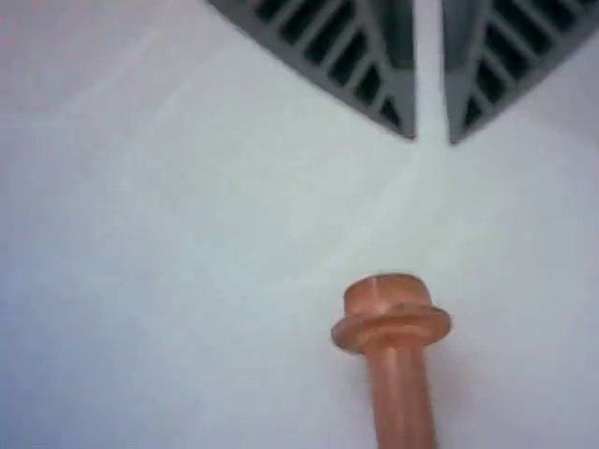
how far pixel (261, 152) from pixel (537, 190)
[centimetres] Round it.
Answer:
approx 12 centimetres
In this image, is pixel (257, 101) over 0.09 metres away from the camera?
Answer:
yes
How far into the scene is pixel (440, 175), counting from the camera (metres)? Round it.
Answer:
Maybe 0.17 metres.
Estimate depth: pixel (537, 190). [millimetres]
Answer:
Maybe 177 millimetres.
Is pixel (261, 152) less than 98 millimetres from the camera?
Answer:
no
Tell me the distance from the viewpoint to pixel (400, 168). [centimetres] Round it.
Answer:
Estimated at 17 centimetres.
